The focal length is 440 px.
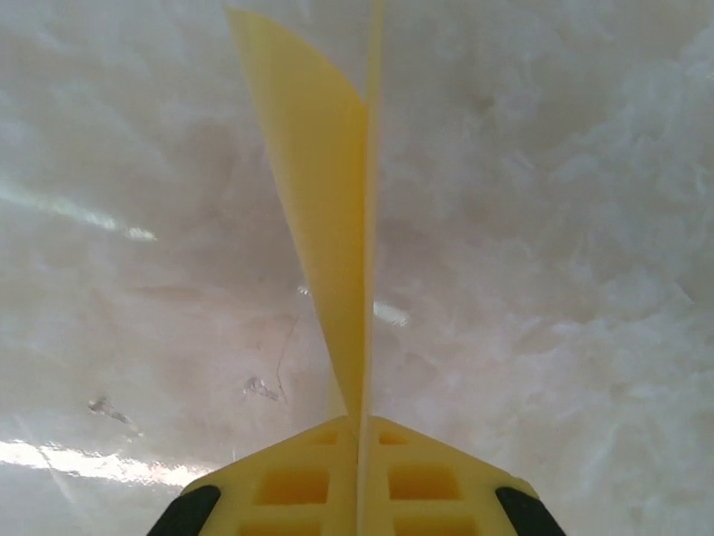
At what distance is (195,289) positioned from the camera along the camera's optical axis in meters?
0.162

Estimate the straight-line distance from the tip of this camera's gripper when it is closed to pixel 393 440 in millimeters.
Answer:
15

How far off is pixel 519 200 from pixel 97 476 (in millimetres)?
207

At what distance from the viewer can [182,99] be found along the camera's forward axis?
15.4 centimetres

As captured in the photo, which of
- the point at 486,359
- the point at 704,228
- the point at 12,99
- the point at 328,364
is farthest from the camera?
the point at 704,228

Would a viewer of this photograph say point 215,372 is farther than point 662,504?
No

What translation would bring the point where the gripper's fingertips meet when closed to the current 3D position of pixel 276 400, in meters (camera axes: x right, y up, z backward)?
(-0.033, -0.016, -0.083)

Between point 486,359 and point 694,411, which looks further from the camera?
point 694,411

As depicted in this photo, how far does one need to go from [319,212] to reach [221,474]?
4.97 inches

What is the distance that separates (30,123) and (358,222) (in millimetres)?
119

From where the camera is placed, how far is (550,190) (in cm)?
21.1

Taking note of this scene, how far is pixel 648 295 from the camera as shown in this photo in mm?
241

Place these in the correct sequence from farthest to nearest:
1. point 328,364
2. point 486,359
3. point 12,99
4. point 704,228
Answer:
point 704,228
point 486,359
point 328,364
point 12,99

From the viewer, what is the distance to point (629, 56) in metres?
0.219

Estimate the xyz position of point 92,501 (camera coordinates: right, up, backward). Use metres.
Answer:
(-0.097, -0.083, -0.158)

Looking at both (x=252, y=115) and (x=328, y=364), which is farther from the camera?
(x=328, y=364)

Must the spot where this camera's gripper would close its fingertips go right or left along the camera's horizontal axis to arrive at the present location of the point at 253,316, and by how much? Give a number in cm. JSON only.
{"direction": "left", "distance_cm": 4.1}

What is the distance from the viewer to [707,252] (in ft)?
0.831

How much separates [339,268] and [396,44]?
0.094m

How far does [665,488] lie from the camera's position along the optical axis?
262 millimetres

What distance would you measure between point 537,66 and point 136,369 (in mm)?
213

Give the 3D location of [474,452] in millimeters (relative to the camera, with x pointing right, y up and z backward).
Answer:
(57, -87, -212)

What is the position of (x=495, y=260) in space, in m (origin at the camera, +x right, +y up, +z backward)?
(0.065, 0.006, -0.204)

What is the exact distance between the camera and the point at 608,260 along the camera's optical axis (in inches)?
8.97

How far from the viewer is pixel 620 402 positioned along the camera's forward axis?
0.794 feet

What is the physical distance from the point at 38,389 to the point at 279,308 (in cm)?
8.6

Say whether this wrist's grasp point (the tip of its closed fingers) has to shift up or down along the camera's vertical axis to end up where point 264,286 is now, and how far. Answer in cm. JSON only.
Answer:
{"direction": "up", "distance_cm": 3.0}
